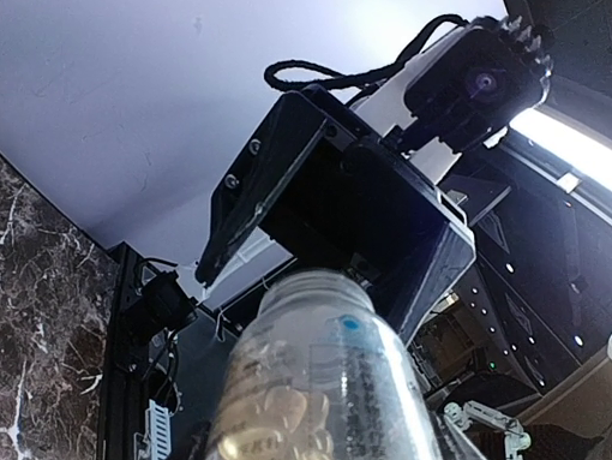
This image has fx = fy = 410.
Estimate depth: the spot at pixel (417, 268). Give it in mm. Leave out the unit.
162
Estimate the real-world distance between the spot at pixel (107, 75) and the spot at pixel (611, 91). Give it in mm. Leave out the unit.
3432
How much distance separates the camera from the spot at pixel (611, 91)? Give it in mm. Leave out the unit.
2499
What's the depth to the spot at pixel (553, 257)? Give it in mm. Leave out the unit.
4335
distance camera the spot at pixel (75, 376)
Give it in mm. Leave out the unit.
461
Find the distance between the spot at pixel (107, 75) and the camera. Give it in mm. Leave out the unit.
613
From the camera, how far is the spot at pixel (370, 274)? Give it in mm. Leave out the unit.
193
